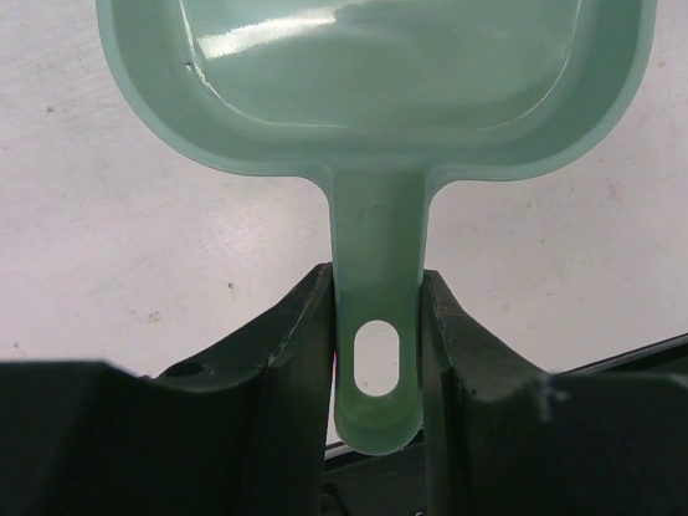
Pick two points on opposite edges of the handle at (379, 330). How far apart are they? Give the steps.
Physical size ≈ 8.0 cm
Opposite edges: (379, 170), (379, 453)
Apparent size = 453 − 170 = 283 px
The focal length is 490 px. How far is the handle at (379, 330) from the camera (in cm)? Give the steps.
Distance from the camera = focal length × physical size ÷ apparent size = 490 × 8.0 ÷ 283 = 13.9 cm
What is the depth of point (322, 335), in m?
0.111
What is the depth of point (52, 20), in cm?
23.8
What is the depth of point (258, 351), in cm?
8.4
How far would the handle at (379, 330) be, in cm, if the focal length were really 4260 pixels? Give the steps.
Distance from the camera = focal length × physical size ÷ apparent size = 4260 × 8.0 ÷ 283 = 120.4 cm
